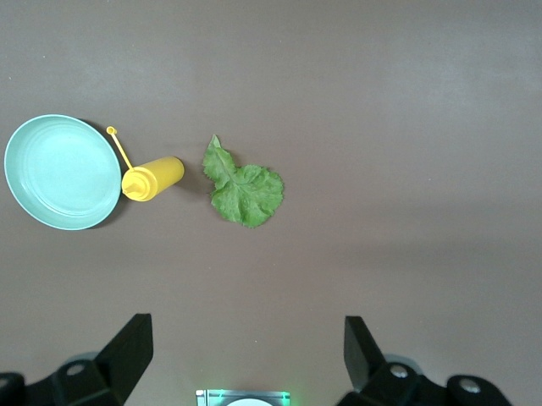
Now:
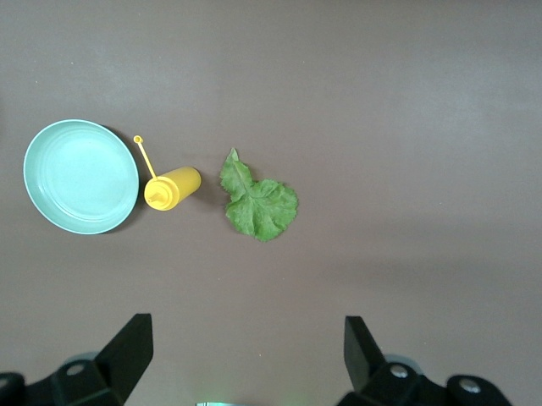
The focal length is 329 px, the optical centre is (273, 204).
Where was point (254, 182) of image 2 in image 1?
[237, 168]
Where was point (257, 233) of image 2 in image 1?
[245, 220]
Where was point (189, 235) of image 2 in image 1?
[176, 225]
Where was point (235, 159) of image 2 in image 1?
[217, 146]
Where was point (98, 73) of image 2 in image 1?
[71, 65]
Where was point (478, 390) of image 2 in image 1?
on the gripper
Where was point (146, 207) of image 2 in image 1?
[131, 200]
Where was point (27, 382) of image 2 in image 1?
on the gripper
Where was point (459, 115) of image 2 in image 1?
[444, 87]
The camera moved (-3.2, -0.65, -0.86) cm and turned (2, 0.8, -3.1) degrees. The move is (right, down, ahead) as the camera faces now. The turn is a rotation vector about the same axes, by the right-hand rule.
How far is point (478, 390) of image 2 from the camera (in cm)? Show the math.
In image 1: it moves with the camera, so can't triangulate
Depth by eye ≈ 9.2 cm
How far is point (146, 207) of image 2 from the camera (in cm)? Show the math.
In image 1: (131, 200)
Lens distortion: small
Corrected for the turn = (131, 200) rotated by (-2, -0.8, 3.1) degrees = (126, 204)
Disparity in x = 126 − 146 = -20 px
Pixels from centre = 126 − 273 = -147 px
Depth = (focal length × move right − pixels from centre × move ahead) / disparity = (329 × (-3.2) − (-147) × (-0.86)) / (-20) = (-1052.8 − 126.42) / (-20) = -1179.22 / (-20) = 59.0 cm
